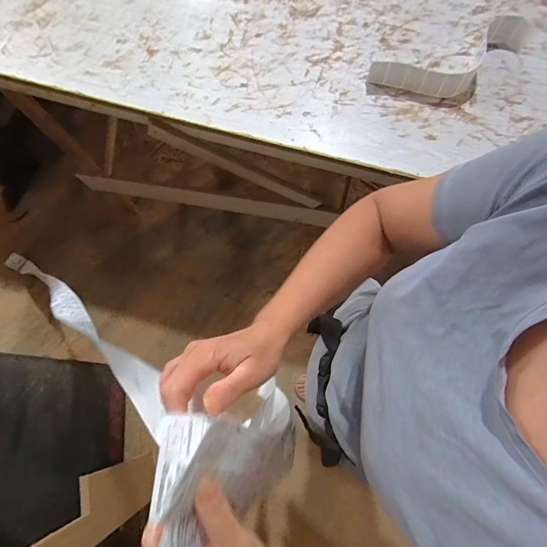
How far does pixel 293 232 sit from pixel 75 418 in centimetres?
104.6

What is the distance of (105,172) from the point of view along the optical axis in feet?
4.398

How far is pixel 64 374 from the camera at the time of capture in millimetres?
951

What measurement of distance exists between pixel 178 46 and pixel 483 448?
1.002m

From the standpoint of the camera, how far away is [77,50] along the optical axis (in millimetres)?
865

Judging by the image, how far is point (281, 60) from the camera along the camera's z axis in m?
0.830

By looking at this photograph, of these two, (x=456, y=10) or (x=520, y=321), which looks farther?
(x=456, y=10)

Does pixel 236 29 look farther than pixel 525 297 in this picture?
Yes

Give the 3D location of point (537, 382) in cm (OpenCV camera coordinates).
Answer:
(16.1, 6.7, 19.7)

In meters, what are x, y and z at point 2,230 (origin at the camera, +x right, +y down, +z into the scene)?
(-1.242, -0.193, 1.575)

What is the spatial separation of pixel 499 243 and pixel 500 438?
12.4cm

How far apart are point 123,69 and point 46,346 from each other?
3.605ft

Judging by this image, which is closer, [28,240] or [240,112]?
[240,112]

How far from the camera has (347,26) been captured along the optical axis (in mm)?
841

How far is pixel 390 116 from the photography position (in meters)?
0.767

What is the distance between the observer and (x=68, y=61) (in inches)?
33.51

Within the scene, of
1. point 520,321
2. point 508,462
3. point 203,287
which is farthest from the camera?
point 203,287

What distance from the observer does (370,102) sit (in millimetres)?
781

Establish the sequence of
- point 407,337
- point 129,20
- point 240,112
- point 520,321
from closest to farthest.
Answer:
point 520,321 → point 407,337 → point 240,112 → point 129,20

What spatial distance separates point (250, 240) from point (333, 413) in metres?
1.221

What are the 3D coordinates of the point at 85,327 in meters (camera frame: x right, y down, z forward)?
(-0.367, 0.106, 0.663)

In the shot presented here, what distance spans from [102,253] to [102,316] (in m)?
0.313

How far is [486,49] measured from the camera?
783 millimetres
